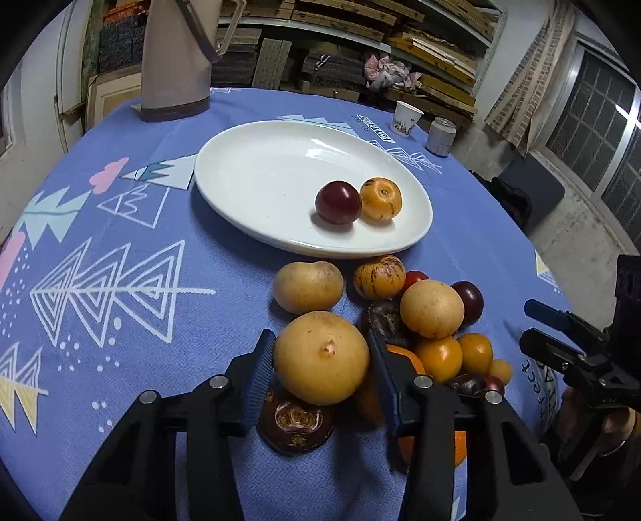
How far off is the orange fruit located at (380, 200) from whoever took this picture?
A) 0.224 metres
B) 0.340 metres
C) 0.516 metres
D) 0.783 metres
A)
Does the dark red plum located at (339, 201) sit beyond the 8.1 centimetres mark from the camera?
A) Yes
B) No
A)
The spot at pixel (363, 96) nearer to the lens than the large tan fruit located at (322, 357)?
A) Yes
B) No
B)
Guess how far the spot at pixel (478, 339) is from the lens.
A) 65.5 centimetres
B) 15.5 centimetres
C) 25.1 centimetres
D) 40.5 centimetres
B)
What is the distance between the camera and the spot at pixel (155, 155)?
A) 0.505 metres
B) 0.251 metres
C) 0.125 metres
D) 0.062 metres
B)
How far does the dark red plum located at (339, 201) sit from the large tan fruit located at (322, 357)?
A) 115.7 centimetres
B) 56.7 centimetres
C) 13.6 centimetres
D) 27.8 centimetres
C)
